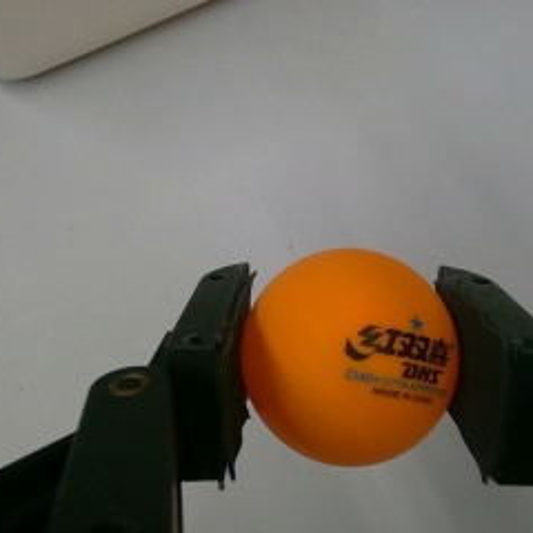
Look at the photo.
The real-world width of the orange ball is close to 0.031 m.
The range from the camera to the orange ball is 0.063 m.
